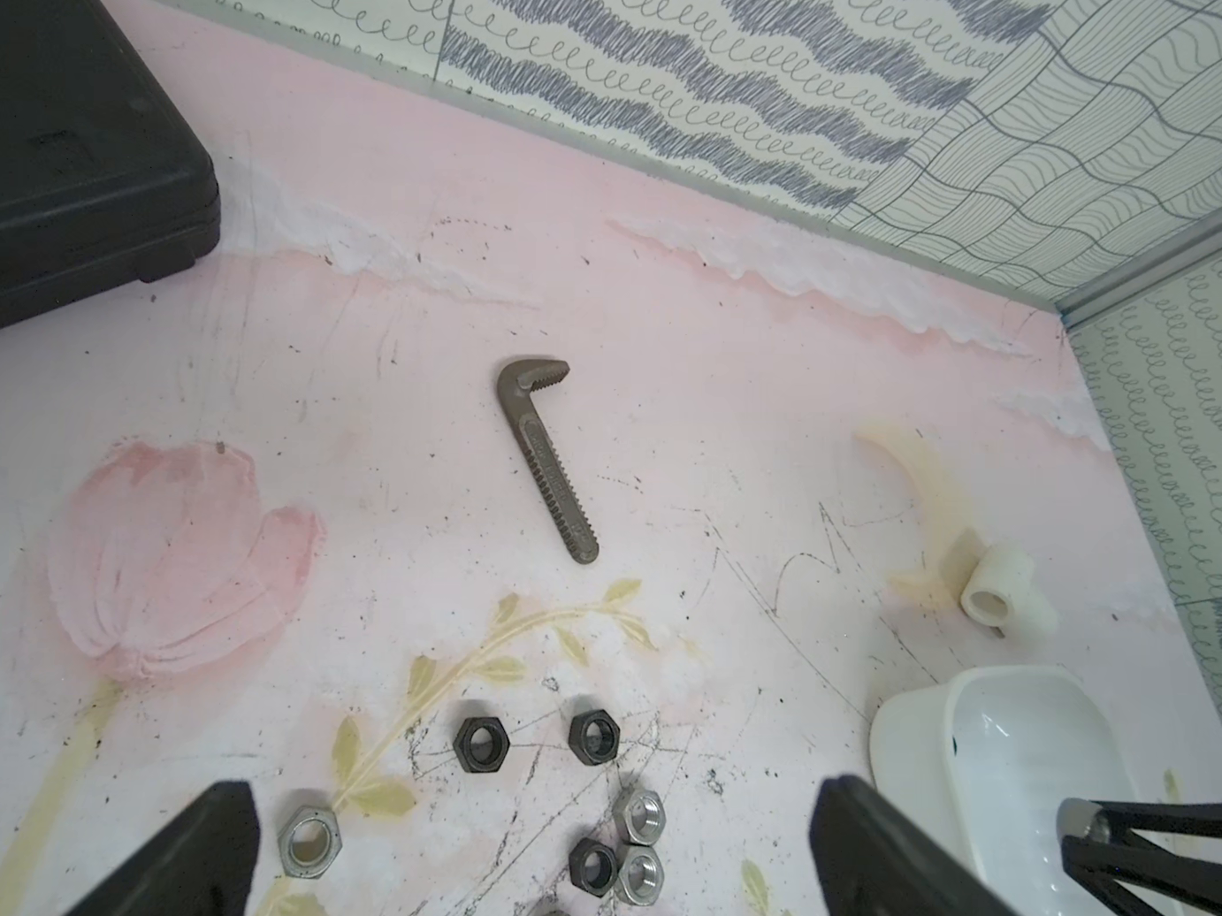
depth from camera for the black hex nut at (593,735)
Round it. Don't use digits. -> Fourteen inches.
